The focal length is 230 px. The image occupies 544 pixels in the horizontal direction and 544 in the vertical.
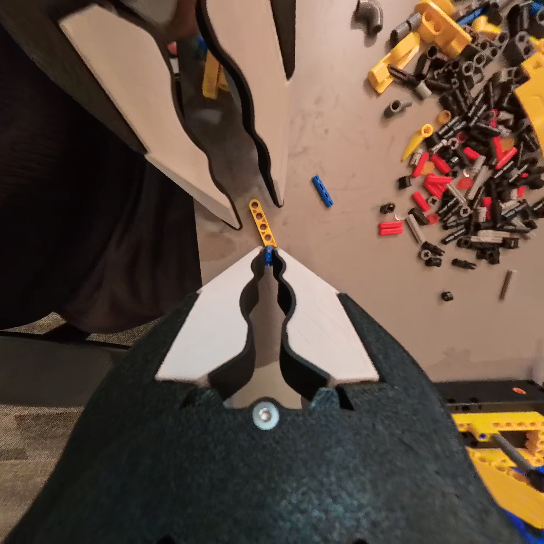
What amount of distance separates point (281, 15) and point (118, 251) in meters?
0.27

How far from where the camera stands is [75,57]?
0.08 m

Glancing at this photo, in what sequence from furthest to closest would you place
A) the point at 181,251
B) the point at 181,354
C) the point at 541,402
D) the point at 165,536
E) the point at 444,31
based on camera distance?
the point at 181,251, the point at 541,402, the point at 444,31, the point at 181,354, the point at 165,536

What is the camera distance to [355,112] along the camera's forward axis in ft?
0.51

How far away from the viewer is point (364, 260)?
0.18 metres

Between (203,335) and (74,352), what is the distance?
1.007ft

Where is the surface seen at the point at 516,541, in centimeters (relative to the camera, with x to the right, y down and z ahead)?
(4.2, 4.7, 3.9)

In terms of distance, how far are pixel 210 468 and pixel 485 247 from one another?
220 mm

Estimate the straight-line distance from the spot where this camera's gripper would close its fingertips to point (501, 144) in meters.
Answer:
0.18

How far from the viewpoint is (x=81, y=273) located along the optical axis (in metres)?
0.26

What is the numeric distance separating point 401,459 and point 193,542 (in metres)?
0.04

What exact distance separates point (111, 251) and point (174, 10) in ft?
0.78

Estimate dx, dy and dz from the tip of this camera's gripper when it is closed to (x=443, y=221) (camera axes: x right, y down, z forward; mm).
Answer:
(127, -23, 16)

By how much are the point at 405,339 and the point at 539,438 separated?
107mm

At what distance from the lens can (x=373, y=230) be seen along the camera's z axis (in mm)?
171

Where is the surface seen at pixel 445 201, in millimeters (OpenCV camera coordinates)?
(126, -51, 165)

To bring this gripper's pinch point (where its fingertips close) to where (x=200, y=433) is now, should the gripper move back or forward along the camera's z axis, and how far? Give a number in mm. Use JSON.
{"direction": "back", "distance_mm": 104}

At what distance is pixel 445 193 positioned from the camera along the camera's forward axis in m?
0.16

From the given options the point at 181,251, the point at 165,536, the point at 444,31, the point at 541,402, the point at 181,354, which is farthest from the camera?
the point at 181,251

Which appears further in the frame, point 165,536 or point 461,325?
point 461,325

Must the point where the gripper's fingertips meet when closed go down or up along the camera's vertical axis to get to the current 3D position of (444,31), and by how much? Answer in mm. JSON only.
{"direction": "up", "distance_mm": 132}

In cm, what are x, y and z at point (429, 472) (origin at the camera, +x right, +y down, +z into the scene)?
(3.0, 3.8, 4.4)

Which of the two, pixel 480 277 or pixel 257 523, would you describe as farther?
pixel 480 277

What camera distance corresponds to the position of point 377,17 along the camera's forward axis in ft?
0.45

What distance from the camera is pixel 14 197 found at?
169 mm

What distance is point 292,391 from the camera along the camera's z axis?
197 millimetres

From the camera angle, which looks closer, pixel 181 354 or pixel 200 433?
pixel 200 433
